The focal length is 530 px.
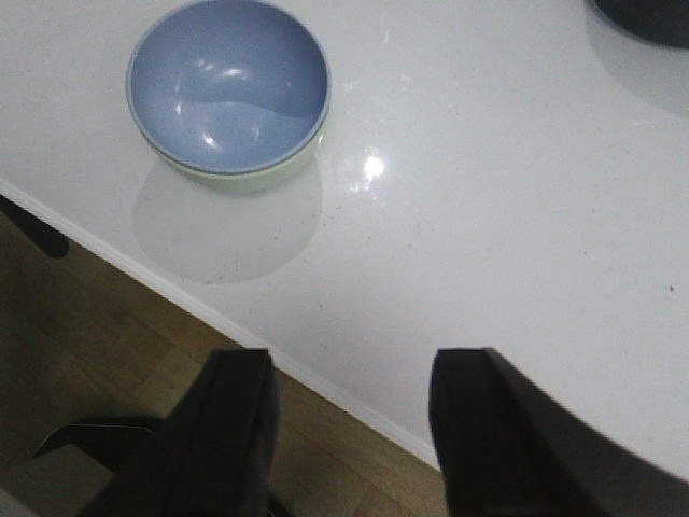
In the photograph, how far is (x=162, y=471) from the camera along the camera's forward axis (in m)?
0.08

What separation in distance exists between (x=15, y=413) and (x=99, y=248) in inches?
37.12

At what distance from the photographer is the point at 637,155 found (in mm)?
428

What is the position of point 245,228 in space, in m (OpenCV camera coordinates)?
(-0.070, -0.013, 0.392)

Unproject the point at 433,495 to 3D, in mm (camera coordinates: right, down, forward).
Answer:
(182, 493, 1054)

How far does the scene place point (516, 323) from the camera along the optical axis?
1.205 ft

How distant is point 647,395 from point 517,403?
320 mm

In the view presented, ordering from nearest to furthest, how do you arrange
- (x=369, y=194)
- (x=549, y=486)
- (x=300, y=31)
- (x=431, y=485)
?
(x=549, y=486), (x=300, y=31), (x=369, y=194), (x=431, y=485)

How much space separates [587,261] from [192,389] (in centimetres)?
35.7

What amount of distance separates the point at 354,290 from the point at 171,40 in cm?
22.0

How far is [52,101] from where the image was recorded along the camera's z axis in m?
0.44

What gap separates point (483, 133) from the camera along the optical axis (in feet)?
1.43

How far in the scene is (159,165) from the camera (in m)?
0.41

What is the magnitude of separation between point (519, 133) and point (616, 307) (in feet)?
0.51

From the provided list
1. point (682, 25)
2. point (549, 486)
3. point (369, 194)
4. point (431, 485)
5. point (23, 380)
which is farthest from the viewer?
point (23, 380)

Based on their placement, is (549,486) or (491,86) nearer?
(549,486)

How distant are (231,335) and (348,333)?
0.08m

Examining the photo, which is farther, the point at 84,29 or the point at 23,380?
the point at 23,380

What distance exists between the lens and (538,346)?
36.1 centimetres

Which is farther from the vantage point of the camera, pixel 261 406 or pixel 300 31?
pixel 300 31

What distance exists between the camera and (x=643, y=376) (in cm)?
35.5

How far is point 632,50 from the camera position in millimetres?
477

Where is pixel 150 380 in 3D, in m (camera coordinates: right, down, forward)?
(-0.407, 0.287, 1.139)
